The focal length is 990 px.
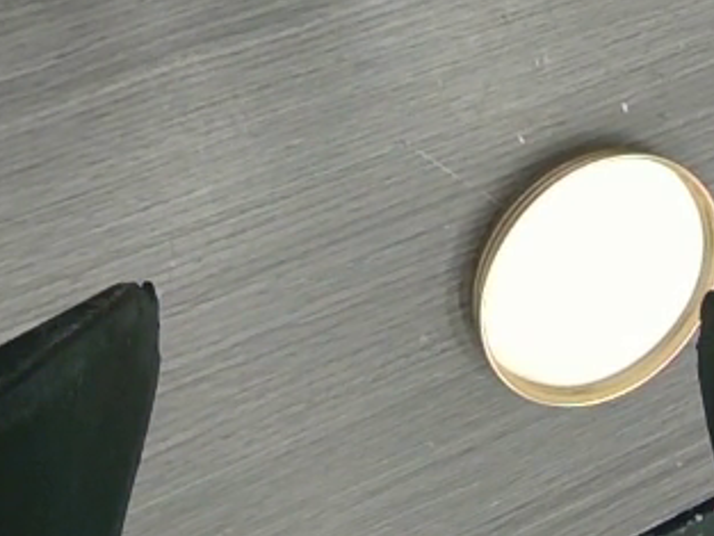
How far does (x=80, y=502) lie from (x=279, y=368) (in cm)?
16.2

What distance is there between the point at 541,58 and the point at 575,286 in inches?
2.93

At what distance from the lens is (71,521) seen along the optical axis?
0.395 feet

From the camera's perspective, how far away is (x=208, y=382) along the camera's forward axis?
0.279m

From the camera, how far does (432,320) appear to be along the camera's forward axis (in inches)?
11.63

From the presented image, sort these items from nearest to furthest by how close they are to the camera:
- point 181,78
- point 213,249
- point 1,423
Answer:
point 1,423 < point 181,78 < point 213,249

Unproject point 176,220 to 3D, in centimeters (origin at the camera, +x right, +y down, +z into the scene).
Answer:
(-4.5, -1.3, 25.4)

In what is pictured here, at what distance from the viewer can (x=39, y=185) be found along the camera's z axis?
0.240 meters

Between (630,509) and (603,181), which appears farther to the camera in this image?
(630,509)

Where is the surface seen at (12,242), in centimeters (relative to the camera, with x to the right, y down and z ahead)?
(-8.2, -0.7, 24.4)

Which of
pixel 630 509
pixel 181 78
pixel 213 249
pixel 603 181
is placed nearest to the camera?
pixel 181 78

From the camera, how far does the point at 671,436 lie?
35.4cm

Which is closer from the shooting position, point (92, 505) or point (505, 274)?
point (92, 505)

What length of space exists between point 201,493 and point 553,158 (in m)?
0.141

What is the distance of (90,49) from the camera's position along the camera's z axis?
0.229m

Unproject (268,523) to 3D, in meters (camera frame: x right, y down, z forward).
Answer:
(-0.026, 0.077, 0.308)

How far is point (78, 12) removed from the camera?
0.225 meters

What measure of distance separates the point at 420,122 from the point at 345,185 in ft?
0.087

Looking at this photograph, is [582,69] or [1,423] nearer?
[1,423]

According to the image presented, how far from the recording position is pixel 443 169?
27.4cm

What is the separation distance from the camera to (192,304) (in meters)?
0.267

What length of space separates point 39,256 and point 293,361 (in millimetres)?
76

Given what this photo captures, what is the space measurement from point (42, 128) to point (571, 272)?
157 mm
